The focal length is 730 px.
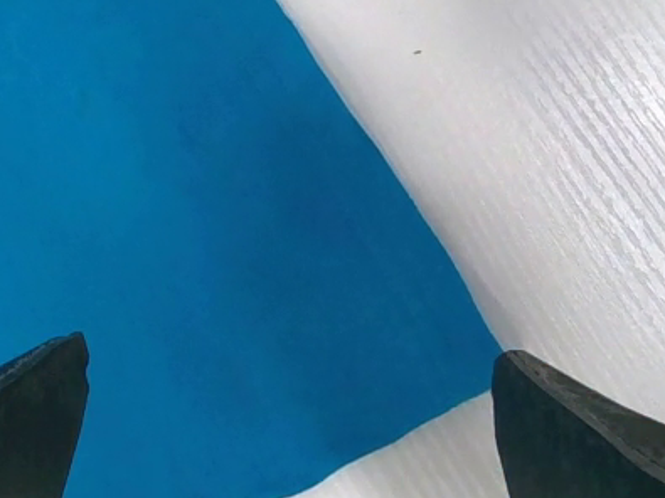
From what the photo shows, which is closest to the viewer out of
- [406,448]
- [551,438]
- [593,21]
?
[551,438]

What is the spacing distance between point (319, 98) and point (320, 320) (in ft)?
0.212

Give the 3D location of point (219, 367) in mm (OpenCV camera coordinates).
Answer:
(-35, 37, 225)

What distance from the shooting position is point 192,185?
0.221m

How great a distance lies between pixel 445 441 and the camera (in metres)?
0.214

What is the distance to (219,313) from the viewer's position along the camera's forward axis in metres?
0.223

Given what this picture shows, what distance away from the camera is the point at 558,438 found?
11.3cm

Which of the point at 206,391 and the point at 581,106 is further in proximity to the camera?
the point at 206,391

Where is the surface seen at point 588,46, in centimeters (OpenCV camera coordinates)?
(6.7, -5.3, 19.6)

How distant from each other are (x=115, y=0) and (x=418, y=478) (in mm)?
171

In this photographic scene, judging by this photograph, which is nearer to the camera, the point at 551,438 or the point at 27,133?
the point at 551,438

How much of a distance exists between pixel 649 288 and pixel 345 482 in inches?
4.09

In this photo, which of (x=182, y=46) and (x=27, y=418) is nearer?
(x=27, y=418)

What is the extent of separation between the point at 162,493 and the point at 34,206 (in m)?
0.103

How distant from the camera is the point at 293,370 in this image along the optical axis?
22.0 cm

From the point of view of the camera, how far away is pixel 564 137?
0.199 metres

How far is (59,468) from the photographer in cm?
13.2

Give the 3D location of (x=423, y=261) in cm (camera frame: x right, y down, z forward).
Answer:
(2.6, 0.4, 21.0)

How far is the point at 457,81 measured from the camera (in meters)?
0.203

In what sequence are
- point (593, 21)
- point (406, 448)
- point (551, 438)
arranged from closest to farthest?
1. point (551, 438)
2. point (593, 21)
3. point (406, 448)

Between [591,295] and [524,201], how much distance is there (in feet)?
0.104

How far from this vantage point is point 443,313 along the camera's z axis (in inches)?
8.26

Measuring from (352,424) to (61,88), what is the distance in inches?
5.43
